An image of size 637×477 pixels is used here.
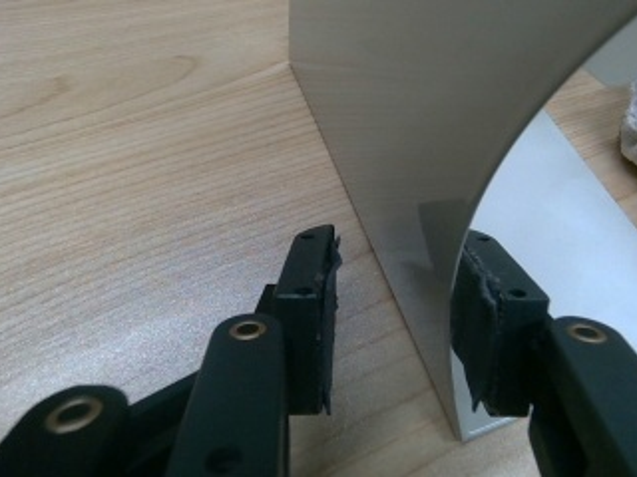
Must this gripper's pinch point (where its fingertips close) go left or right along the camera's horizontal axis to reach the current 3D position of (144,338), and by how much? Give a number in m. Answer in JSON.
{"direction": "left", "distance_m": 0.058}

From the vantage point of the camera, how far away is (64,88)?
0.476ft

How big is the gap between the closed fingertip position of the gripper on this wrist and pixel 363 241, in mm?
12

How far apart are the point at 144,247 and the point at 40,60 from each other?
0.09 metres

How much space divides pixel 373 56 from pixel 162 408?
71 millimetres

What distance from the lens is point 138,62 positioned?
15.4 cm

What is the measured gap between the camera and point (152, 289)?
111 millimetres

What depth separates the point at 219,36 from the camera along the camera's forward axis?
0.17 meters

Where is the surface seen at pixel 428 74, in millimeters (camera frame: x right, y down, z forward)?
(17, -26, 67)

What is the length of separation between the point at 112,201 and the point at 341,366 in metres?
0.08

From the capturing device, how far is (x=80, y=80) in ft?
0.48

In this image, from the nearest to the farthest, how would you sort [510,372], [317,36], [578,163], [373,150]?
1. [510,372]
2. [373,150]
3. [317,36]
4. [578,163]

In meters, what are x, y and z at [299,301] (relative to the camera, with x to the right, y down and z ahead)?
(-0.003, 0.010, 0.069)

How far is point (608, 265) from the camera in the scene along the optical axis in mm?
122

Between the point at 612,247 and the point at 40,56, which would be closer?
the point at 612,247

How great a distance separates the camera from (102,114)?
14.1cm

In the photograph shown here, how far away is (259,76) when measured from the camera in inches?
6.10

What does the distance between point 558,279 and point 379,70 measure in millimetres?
81

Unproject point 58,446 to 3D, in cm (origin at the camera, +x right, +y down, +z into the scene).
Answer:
(-2.8, 2.3, 4.9)

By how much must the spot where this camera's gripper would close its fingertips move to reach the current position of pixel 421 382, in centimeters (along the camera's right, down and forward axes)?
(0.7, 2.7, -1.1)

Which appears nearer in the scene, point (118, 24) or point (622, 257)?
point (622, 257)

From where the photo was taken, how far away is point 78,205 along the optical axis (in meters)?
0.12

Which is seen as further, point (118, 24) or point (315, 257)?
point (118, 24)

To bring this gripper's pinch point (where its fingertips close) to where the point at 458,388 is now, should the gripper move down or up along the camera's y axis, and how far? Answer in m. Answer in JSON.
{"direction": "down", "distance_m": 0.027}

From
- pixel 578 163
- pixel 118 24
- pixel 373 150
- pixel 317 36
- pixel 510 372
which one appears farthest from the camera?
pixel 118 24

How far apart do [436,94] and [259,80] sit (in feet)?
0.34

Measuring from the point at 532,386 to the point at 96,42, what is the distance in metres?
0.17
